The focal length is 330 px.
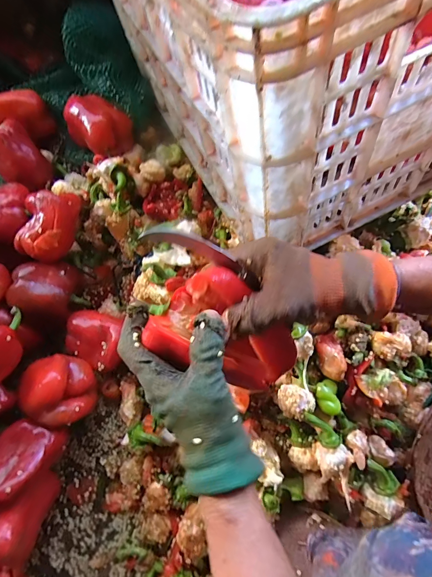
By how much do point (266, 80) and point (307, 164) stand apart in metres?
0.098

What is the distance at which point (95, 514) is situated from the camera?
438mm

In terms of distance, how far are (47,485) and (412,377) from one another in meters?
0.459

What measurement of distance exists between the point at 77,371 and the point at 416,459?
16.48 inches

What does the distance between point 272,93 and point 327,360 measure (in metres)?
0.289

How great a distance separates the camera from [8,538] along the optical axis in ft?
1.111

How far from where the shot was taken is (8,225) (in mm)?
423

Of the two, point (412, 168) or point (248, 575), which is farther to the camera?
point (412, 168)

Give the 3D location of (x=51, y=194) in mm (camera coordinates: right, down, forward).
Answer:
(-204, -117, 413)

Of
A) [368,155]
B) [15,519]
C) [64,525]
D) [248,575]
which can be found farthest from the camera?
[64,525]

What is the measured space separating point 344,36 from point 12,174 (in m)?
0.438

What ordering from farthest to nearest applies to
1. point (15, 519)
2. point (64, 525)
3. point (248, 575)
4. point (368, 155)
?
point (64, 525) > point (15, 519) > point (368, 155) > point (248, 575)

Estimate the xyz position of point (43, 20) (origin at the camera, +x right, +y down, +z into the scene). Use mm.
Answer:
(-277, -429, 533)

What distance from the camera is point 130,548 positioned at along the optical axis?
0.423 m

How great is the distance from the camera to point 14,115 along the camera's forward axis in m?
0.471

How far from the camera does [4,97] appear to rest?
0.462 metres

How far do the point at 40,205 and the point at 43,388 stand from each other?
0.220 m

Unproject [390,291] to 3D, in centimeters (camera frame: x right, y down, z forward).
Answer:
(12.9, 0.2, 24.6)

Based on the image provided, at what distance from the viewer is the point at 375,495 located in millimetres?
376

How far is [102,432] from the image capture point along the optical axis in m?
0.467

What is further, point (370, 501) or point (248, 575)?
point (370, 501)

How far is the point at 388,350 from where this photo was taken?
1.279 ft
